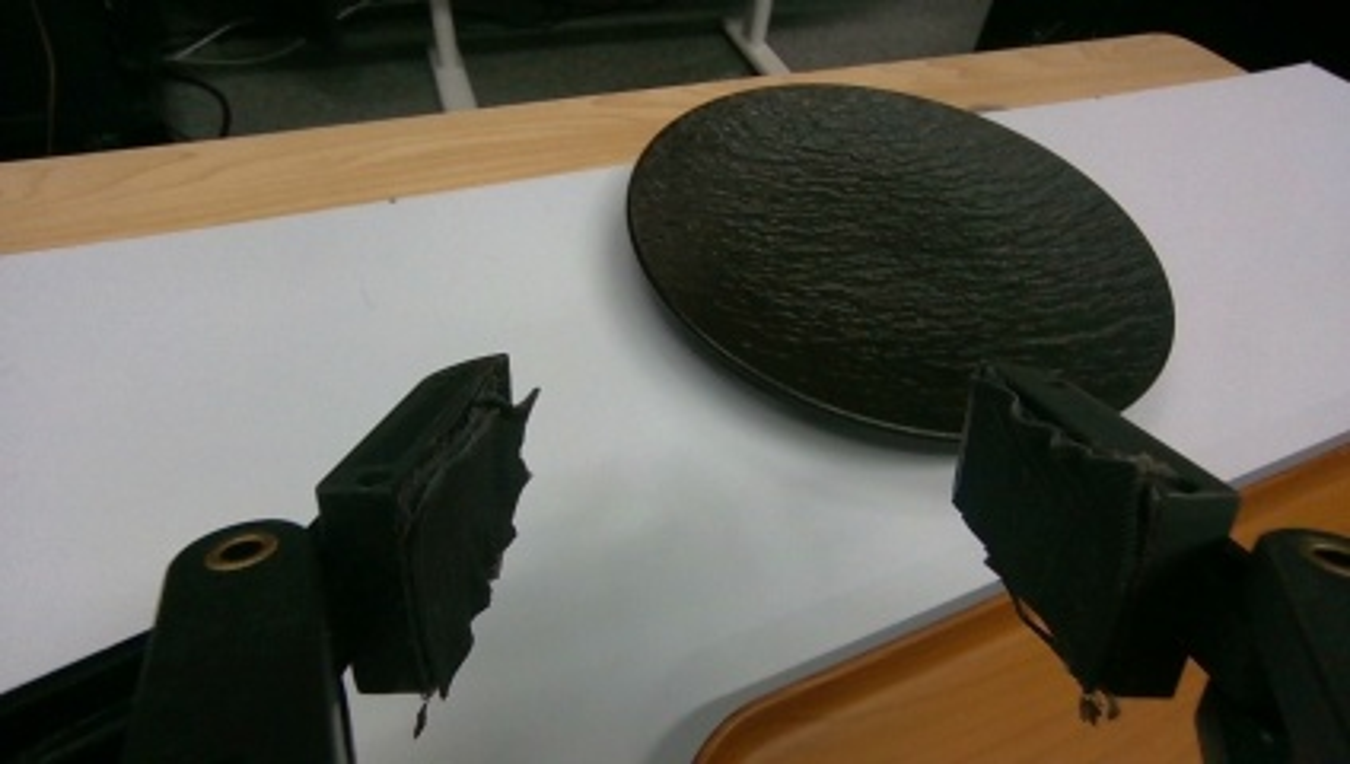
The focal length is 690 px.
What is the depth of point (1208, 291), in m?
0.299
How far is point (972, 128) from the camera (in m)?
0.323
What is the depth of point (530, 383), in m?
0.230
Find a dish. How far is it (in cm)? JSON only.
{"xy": [899, 240], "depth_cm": 28.3}
